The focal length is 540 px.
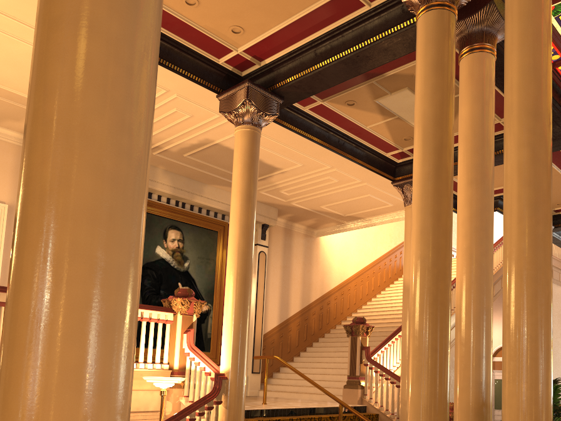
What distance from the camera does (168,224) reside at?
1232 cm

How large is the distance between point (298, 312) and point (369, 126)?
713 centimetres

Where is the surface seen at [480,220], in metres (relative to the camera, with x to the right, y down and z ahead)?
(1.92, 0.09, 5.20)

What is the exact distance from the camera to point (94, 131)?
157 cm

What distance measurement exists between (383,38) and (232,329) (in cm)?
387

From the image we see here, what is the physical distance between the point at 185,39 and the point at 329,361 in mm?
8997

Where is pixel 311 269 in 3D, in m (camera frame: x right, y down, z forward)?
(0.92, 1.68, 15.75)

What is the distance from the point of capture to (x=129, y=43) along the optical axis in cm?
169

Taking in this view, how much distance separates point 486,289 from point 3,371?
4488 millimetres

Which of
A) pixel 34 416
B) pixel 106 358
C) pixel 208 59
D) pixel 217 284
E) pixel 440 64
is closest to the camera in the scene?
pixel 34 416

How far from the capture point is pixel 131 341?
1.54 metres

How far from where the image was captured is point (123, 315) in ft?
4.95

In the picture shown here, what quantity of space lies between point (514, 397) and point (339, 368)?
9.76 metres

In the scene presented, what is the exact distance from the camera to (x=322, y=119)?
918 centimetres

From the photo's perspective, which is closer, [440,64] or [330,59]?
[440,64]

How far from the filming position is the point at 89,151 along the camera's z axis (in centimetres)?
155

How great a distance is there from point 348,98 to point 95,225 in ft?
24.3

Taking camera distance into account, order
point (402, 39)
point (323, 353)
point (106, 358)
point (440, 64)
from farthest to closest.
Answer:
1. point (323, 353)
2. point (402, 39)
3. point (440, 64)
4. point (106, 358)

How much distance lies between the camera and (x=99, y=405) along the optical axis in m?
1.40

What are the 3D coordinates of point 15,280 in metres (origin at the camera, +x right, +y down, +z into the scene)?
(-0.70, 0.19, 1.47)

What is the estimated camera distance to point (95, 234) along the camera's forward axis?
150 cm

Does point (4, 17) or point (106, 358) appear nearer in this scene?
point (106, 358)

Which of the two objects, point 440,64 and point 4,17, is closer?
point 440,64
